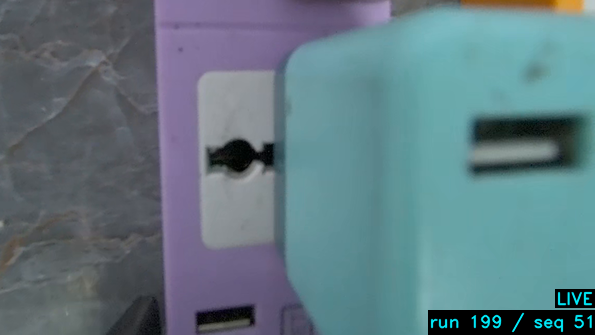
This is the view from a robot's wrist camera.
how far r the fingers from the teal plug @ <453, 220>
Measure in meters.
Roughly 0.079 metres
